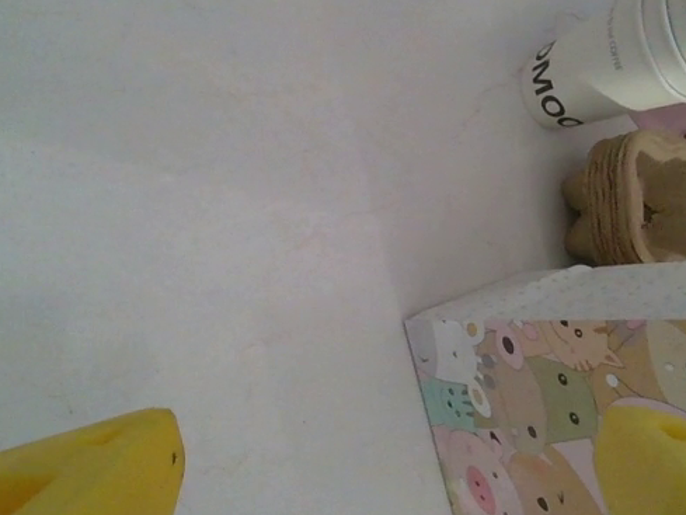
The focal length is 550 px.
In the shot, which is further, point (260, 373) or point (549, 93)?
point (549, 93)

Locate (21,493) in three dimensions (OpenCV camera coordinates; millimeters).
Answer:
(-42, 31, 77)

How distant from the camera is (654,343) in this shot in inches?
7.62

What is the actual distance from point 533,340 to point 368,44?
0.214 metres

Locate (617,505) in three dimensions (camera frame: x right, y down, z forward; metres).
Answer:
(0.044, 0.039, 0.086)

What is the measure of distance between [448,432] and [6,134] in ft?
0.899

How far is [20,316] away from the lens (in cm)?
24.7

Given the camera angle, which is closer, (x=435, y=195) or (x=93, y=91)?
(x=93, y=91)

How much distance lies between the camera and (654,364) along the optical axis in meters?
0.196

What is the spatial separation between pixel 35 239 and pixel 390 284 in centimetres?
18.8

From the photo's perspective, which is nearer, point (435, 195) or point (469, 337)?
point (469, 337)

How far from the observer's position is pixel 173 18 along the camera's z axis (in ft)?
0.947

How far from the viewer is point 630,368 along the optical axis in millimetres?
205

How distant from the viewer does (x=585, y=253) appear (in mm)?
394

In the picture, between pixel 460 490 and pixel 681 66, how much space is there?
28.2 cm

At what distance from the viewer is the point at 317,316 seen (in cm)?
31.3

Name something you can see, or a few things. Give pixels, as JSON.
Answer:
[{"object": "brown cardboard cup carrier", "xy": [646, 195]}]

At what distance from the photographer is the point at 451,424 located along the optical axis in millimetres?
321
